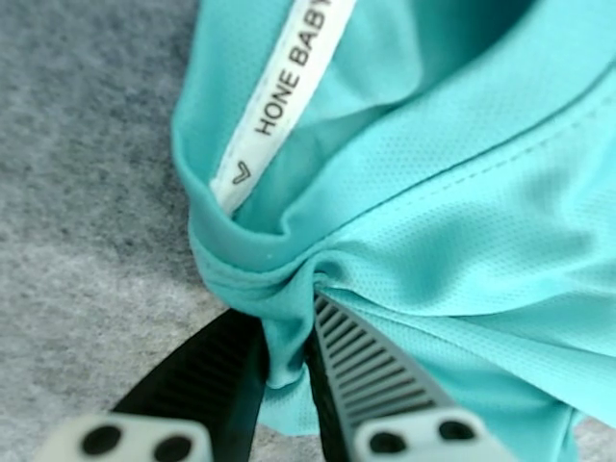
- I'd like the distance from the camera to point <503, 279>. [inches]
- About 4.2 inches.
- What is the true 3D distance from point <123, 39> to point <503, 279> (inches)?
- They're about 3.8 inches apart.
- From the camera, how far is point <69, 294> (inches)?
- Somewhere near 4.2 inches.
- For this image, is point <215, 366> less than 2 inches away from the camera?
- No
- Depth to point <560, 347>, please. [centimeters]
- That's 12.2 centimeters.
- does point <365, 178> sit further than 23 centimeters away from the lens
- No
